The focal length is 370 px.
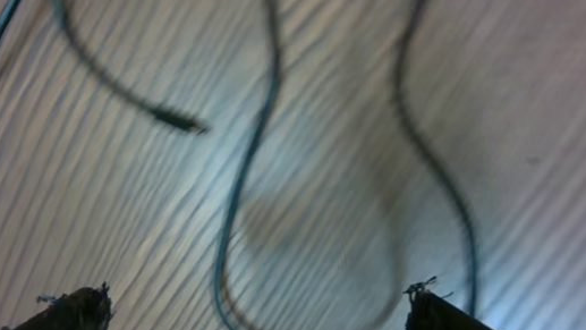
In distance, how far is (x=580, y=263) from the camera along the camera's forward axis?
19.7 centimetres

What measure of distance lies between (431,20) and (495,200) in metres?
0.10

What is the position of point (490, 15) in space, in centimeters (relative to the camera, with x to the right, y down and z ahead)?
(10.0, -7.6, 19.7)

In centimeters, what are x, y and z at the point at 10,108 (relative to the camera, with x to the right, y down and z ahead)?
(-17.4, -3.5, 21.2)

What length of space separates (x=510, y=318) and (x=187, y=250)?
0.587 ft

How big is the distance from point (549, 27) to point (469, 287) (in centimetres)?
13.8

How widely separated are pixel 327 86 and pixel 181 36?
87mm

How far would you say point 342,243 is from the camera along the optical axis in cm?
20.4

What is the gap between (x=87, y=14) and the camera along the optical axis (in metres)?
0.21

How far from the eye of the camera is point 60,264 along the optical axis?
0.700 feet

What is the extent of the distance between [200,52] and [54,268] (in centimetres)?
15.9

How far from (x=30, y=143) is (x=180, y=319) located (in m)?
0.14

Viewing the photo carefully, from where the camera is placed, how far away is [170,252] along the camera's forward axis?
209 mm

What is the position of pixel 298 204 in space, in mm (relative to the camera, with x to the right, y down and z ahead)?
(3, 22, 205)

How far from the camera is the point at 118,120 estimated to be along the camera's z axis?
209 mm

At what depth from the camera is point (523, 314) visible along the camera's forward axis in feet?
0.66

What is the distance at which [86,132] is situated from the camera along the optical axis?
21.0 centimetres

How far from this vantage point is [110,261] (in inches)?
8.33
